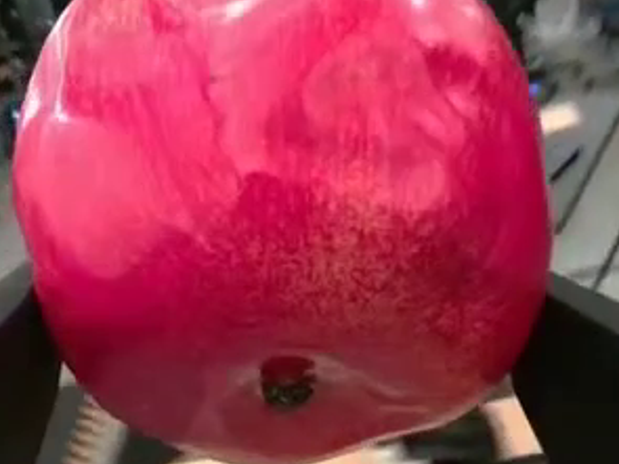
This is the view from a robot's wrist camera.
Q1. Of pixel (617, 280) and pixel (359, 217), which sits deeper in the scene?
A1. pixel (617, 280)

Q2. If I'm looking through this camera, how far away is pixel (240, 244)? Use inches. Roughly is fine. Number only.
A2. 3

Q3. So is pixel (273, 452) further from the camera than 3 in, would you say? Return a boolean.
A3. true

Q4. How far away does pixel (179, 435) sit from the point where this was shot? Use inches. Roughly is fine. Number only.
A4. 4

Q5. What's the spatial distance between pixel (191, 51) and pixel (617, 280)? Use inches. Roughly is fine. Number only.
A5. 108

